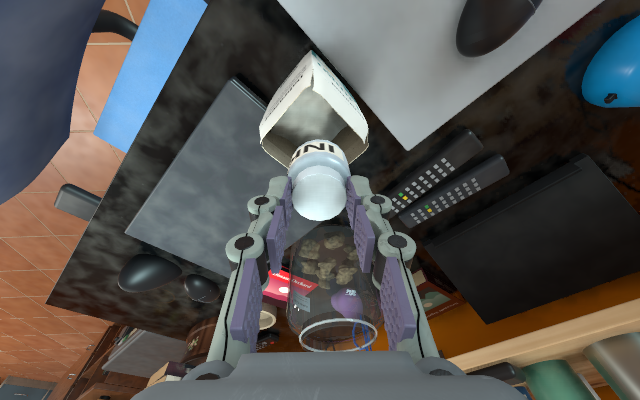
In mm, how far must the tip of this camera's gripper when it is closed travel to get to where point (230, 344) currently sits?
85

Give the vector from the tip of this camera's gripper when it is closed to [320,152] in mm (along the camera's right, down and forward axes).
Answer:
(1, -35, 16)

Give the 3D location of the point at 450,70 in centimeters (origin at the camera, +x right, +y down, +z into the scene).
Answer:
(15.1, -15.0, 27.2)

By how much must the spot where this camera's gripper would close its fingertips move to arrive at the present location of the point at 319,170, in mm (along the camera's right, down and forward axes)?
(0, -22, 4)

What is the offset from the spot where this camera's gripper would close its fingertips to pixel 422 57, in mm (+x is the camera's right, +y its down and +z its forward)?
(115, -163, 123)

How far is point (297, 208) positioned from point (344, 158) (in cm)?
5.1

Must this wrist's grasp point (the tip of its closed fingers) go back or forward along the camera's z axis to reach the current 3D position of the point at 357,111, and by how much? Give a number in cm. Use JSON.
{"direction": "forward", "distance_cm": 8.5}

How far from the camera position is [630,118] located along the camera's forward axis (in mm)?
356

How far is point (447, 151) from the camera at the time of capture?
359 mm

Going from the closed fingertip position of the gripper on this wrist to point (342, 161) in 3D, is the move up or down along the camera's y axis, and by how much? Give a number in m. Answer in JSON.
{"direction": "up", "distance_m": 0.030}

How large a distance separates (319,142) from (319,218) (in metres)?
0.06

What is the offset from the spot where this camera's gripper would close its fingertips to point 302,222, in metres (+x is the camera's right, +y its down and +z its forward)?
(-0.031, 0.037, 0.283)

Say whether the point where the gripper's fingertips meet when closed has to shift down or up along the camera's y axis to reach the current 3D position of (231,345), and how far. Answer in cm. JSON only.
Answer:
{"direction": "down", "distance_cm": 3.8}

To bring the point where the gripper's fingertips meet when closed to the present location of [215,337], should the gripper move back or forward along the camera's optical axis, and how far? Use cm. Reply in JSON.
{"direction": "back", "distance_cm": 7.0}

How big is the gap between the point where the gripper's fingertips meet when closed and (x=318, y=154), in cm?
3.6

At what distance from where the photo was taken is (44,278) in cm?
173.6

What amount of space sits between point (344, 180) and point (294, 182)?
0.110ft

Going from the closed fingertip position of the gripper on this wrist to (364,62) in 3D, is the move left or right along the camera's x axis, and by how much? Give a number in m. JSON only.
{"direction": "right", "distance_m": 0.050}

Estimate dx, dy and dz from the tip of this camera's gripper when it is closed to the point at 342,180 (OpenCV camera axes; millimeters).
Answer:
(15, -16, 10)

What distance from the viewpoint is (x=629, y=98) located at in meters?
0.29
